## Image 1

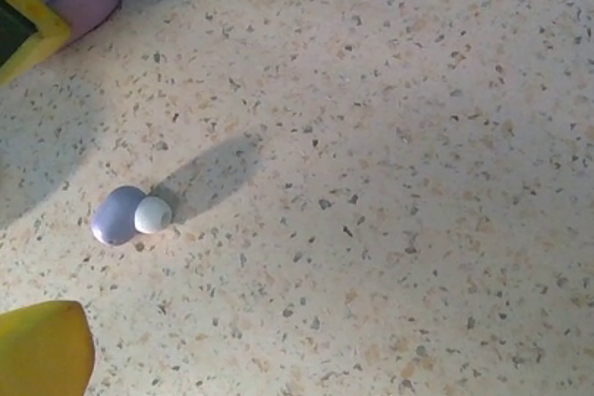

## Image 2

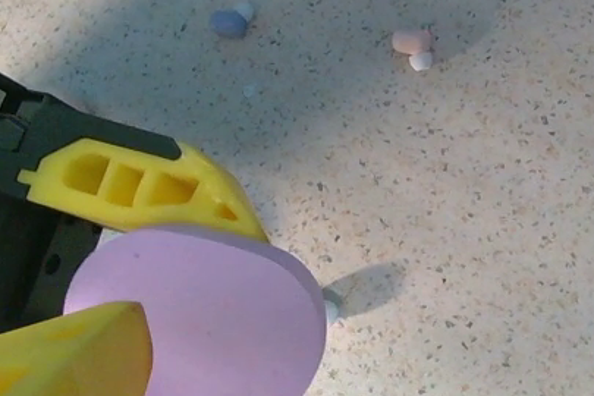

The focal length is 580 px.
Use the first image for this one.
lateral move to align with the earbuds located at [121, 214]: Left: 8 cm.
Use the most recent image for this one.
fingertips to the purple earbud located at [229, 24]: 27 cm.
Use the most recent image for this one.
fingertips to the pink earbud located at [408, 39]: 23 cm.
